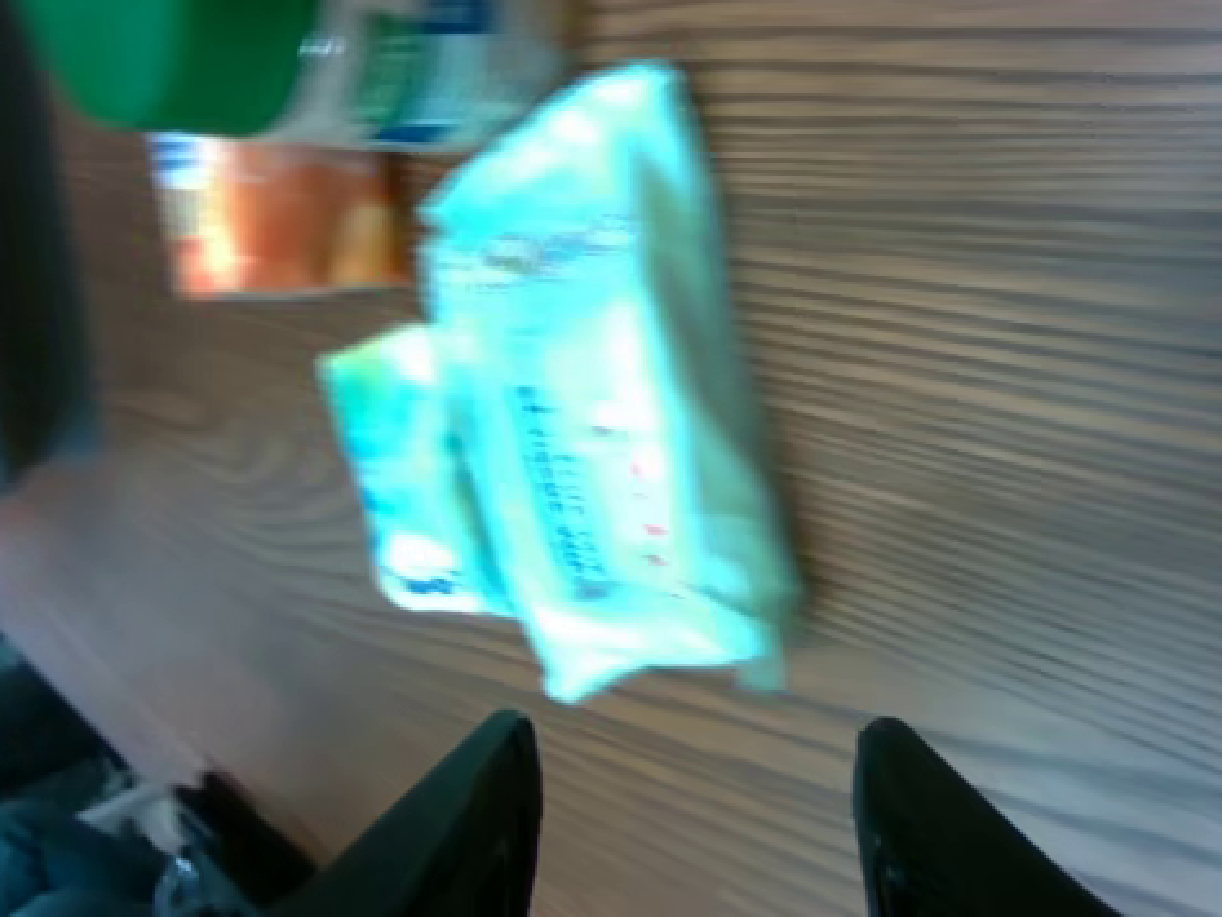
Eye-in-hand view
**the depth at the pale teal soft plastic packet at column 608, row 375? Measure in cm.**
Estimated at 16.7 cm.

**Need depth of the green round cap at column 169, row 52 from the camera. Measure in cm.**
Maybe 12.8 cm.

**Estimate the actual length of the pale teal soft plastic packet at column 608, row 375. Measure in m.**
Estimated 0.120 m.

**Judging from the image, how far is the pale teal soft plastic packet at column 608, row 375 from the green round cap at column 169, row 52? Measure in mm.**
Close to 88 mm.

